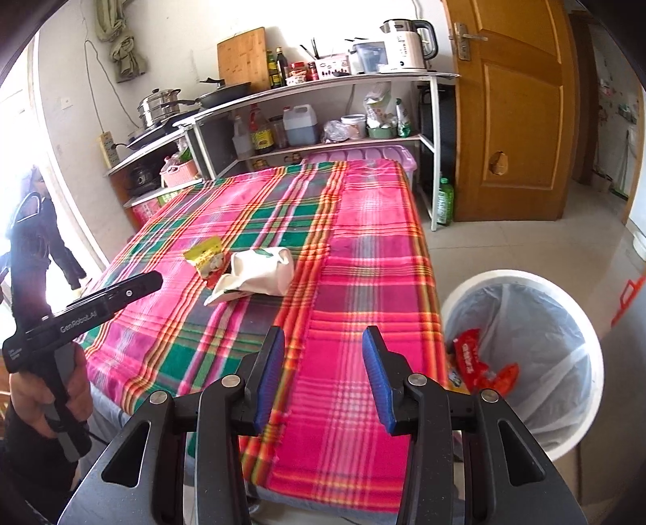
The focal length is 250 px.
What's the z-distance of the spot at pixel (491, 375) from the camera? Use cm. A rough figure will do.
29cm
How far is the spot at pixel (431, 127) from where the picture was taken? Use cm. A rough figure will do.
96cm
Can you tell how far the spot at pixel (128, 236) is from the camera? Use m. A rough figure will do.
1.21m
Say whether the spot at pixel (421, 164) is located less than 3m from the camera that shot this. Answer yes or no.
yes
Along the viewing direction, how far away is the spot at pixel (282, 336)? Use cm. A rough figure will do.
11cm
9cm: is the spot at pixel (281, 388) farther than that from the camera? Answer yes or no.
yes
